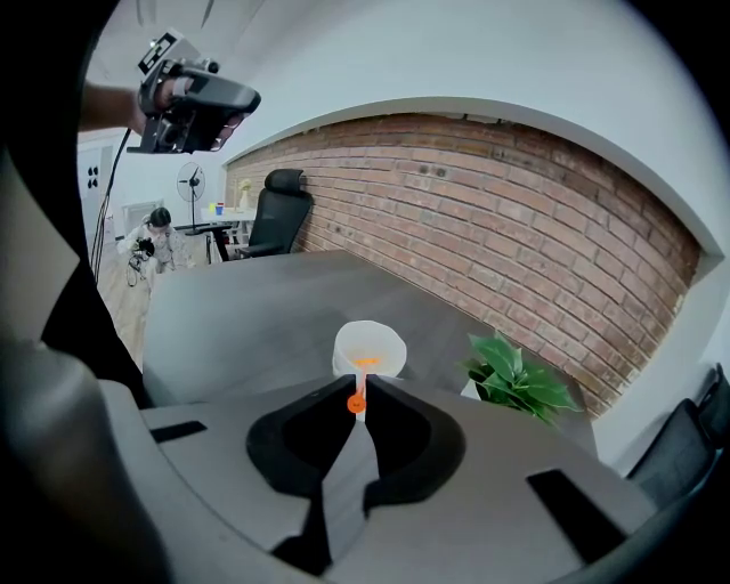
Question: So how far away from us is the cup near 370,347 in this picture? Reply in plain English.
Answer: The cup near 370,347 has a depth from the camera of 24.8cm.

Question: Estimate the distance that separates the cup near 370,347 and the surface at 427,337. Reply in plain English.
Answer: The 3D distance between the cup near 370,347 and the surface at 427,337 comes to 21.6cm.

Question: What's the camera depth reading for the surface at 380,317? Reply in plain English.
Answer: The surface at 380,317 is at a depth of 43.0cm.

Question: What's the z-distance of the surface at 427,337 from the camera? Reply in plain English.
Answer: In camera coordinates, the surface at 427,337 has a depth of 40.6cm.

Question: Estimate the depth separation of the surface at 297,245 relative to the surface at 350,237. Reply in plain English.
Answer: The surface at 297,245 is more remote from the camera than the surface at 350,237 by 31.3cm.

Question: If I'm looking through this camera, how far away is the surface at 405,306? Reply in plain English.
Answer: The depth of the surface at 405,306 is 51.0cm.

